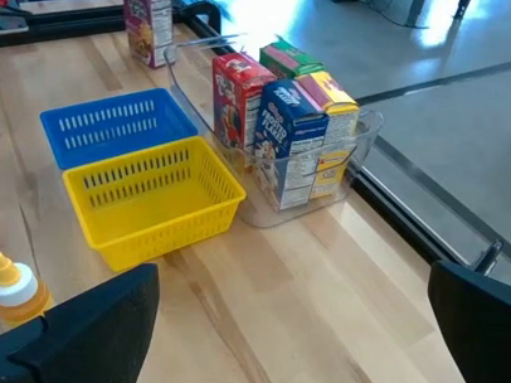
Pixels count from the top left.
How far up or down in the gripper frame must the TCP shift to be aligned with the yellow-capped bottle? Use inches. down 3.4 in
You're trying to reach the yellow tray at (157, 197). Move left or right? left
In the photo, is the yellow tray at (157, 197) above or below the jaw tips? above
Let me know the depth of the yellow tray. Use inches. about 18.4 in
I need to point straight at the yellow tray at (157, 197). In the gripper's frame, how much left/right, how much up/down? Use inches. left 5.2 in and down 3.5 in
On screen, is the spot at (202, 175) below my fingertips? no
